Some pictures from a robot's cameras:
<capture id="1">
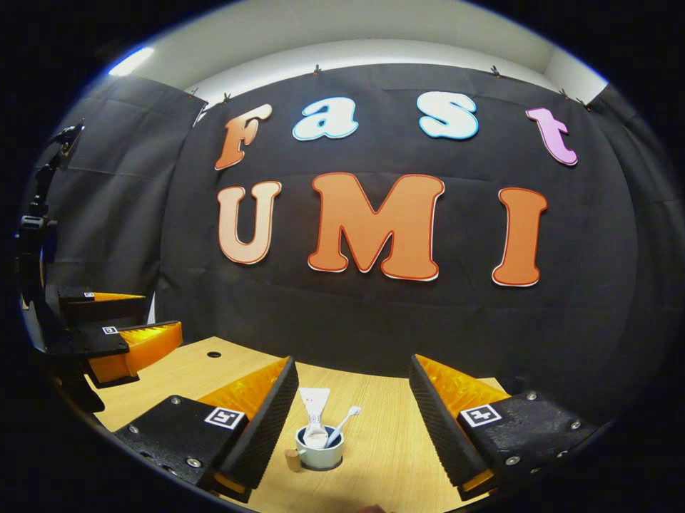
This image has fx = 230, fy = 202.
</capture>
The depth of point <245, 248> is 0.771 m.
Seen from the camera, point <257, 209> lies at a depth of 0.753 m.
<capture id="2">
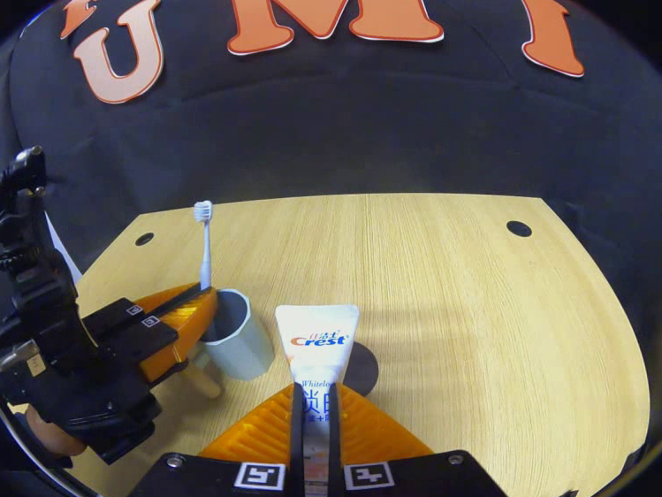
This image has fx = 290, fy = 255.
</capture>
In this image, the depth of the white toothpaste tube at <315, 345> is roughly 0.150 m.
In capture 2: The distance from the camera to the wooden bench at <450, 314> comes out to 0.332 m.
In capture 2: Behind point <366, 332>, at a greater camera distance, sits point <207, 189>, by 0.332 m.
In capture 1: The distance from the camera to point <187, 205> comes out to 0.862 m.
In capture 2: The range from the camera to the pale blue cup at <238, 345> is 0.239 m.
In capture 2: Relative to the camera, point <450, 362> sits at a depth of 0.277 m.
